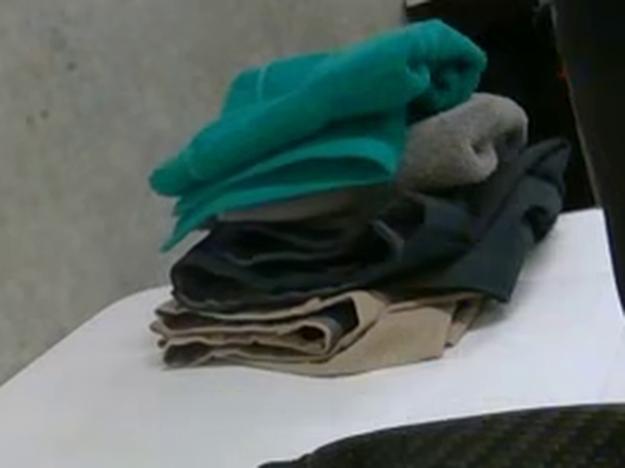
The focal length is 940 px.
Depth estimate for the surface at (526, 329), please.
0.582m
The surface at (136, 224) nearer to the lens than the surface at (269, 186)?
No
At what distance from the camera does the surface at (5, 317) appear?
0.848m
